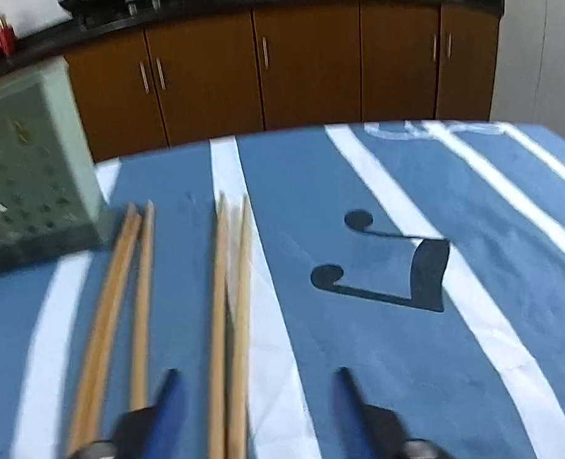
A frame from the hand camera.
point-to-point distance the surface at column 505, row 116–the surface at column 286, row 411:
76.0 inches
farther item, the surface at column 175, row 213 vs the surface at column 389, row 74:
the surface at column 389, row 74
nearest to cam (the surface at column 456, row 224|the surface at column 505, row 116):
the surface at column 456, row 224
